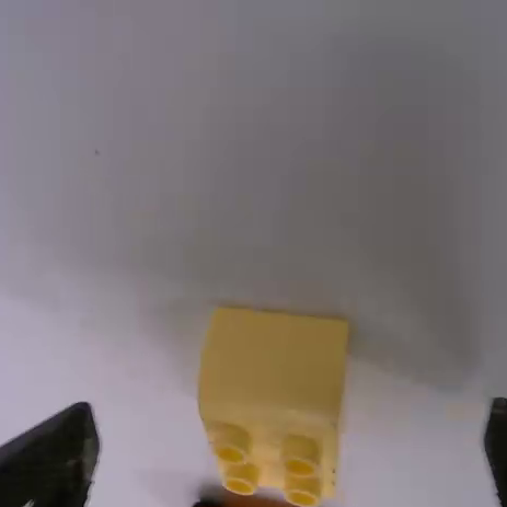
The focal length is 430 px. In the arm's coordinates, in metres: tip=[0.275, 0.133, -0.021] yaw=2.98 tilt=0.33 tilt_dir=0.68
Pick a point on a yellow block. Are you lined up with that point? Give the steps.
Yellow block: at (273, 373)
Spot straight below the gripper: (292, 425)
Gap right in the picture: about -0.005 m
Gap up in the picture: about 0.012 m
Picture right, in the arm's axes = (cos(yaw), sin(yaw)) = (cos(2.98), sin(2.98)) = (-0.987, 0.161)
Picture up, in the arm's axes = (-sin(yaw), cos(yaw)) = (-0.161, -0.987)
Move = gap right * picture right + gap up * picture up = -0.005 * (-0.987, 0.161) + 0.012 * (-0.161, -0.987) = (0.003, -0.013) m
New position = tip + move = (0.275, 0.133) + (0.003, -0.013) = (0.278, 0.120) m
Length of the move = sqrt(0.003^2 + (-0.013)^2) = 0.013 m
Lined up (within 0.02 m)? 0.013 < 0.02, so yes
